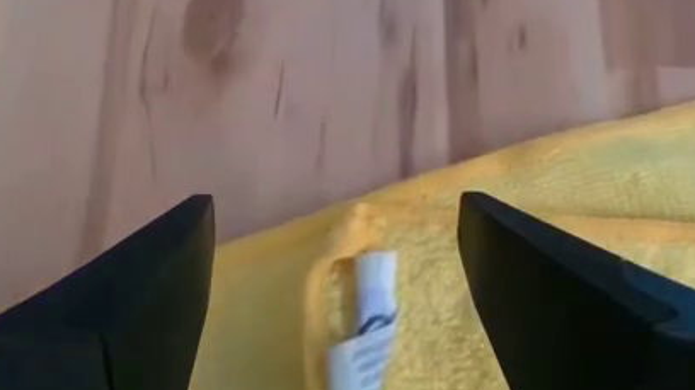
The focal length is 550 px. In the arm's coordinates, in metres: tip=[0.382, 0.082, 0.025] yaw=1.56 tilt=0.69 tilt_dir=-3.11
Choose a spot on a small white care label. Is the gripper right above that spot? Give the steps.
Small white care label: pixel (360, 353)
Spot straight below the gripper: (328, 237)
Gap right in the image ≈ 0.007 m
Gap up in the image ≈ -0.027 m
Image right, in the arm's axes = (cos(yaw), sin(yaw)) = (cos(1.56), sin(1.56)) = (0.011, 1.000)
Image up, in the arm's axes = (-sin(yaw), cos(yaw)) = (-1.000, 0.011)
Move = gap right · image right + gap up · image up = 0.007 · (0.011, 1.000) + (-0.027) · (-1.000, 0.011) = (0.027, 0.007) m
Target = tip + move = (0.382, 0.082) + (0.027, 0.007) = (0.409, 0.089) m
Distance to move = √(0.027² + 0.007²) = 0.028 m
Lined up (within 0.02 m)? 0.028 ≥ 0.02, so no
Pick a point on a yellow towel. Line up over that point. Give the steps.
Yellow towel: pixel (685, 186)
Spot straight below the gripper: (328, 237)
Gap right in the image ≈ 0.095 m
Gap up in the image ≈ 0.013 m
Image right, in the arm's axes = (cos(yaw), sin(yaw)) = (cos(1.56), sin(1.56)) = (0.011, 1.000)
Image up, in the arm's axes = (-sin(yaw), cos(yaw)) = (-1.000, 0.011)
Move = gap right · image right + gap up · image up = 0.095 · (0.011, 1.000) + 0.013 · (-1.000, 0.011) = (-0.012, 0.095) m
Target = tip + move = (0.382, 0.082) + (-0.012, 0.095) = (0.370, 0.177) m
Distance to move = √((-0.012)² + 0.095²) = 0.096 m
Lined up already (within 0.02 m)? 0.096 ≥ 0.02, so no
